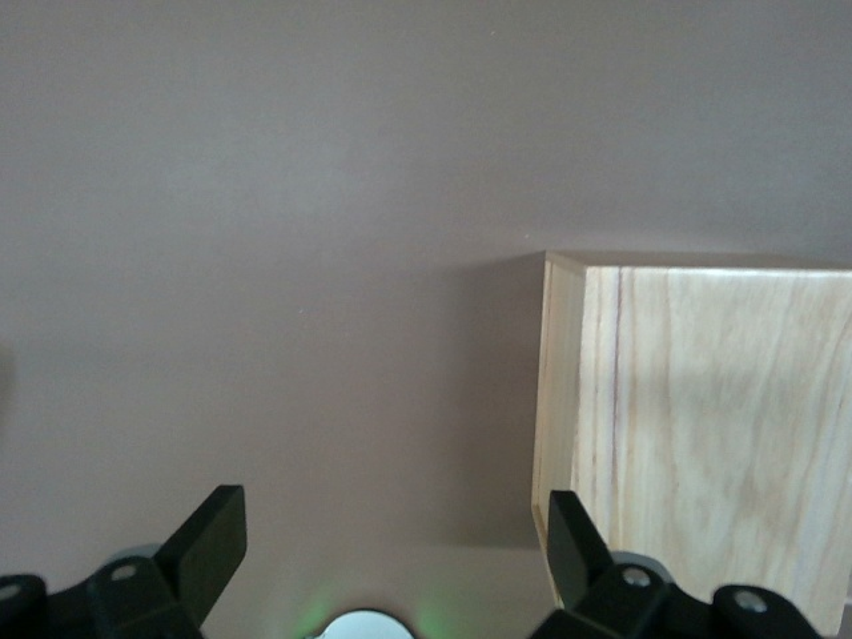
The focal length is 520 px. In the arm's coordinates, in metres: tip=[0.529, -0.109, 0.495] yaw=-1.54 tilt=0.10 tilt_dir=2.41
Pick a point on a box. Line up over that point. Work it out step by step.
Box: pixel (699, 426)
Where the gripper would land: (448, 311)
Error right in the image ≈ 0.225 m
Error up in the image ≈ -0.076 m
Image right, in the arm's axes = (cos(yaw), sin(yaw)) = (cos(-1.54), sin(-1.54)) = (0.031, -1.000)
Image up, in the arm's axes = (-sin(yaw), cos(yaw)) = (1.000, 0.031)
Move = error right · image right + error up · image up = 0.225 · (0.031, -1.000) + (-0.076) · (1.000, 0.031) = (-0.069, -0.227) m
Target = tip + move = (0.529, -0.109) + (-0.069, -0.227) = (0.460, -0.336) m
Distance to move = √((-0.069)² + (-0.227)²) = 0.237 m
Lined up to begin with (within 0.02 m)? 0.237 ≥ 0.02, so no
